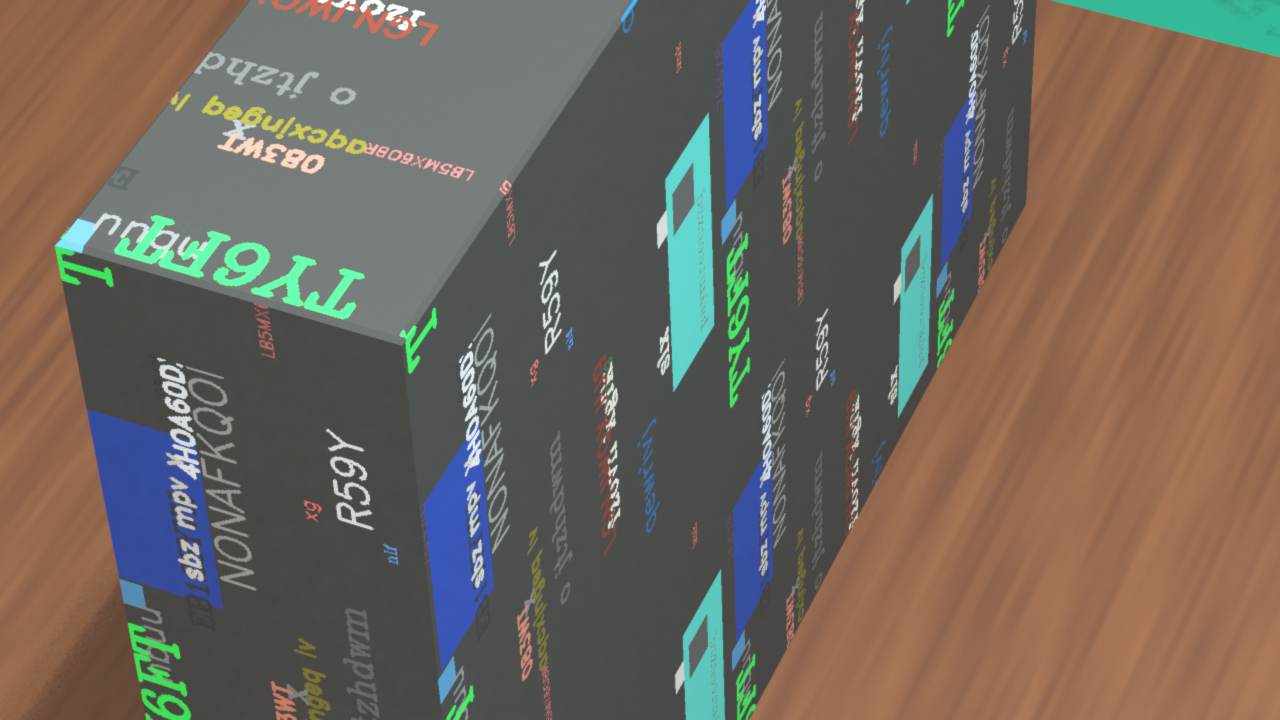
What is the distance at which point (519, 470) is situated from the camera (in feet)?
1.911

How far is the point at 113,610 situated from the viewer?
77.5 centimetres

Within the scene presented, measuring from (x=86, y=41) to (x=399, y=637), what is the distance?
1.209 feet

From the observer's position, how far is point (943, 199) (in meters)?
0.782

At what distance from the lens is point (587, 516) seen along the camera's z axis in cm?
61.9

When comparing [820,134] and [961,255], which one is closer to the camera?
[820,134]

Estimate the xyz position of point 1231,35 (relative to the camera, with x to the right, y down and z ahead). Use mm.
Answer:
(368, -202, 2352)

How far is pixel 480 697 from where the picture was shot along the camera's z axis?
0.594 metres

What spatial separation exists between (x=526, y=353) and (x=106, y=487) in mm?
67

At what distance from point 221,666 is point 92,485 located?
21.3 centimetres

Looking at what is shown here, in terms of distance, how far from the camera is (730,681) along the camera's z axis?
2.387ft

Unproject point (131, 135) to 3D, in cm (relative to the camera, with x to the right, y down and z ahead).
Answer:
(-11.8, -5.2, 88.1)

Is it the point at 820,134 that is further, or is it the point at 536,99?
the point at 820,134

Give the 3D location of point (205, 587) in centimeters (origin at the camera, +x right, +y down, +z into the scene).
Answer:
(-6.7, 3.5, 58.2)

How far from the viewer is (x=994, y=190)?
82.1 centimetres

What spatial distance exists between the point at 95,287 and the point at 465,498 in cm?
6.4

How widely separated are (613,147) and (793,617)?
19.8 centimetres

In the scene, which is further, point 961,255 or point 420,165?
point 961,255

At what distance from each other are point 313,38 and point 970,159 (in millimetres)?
253

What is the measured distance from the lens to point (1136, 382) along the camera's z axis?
81.2 centimetres

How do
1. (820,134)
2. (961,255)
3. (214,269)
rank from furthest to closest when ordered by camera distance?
(961,255)
(820,134)
(214,269)

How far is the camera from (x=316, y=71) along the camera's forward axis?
565 mm

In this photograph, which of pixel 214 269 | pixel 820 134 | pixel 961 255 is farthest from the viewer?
pixel 961 255
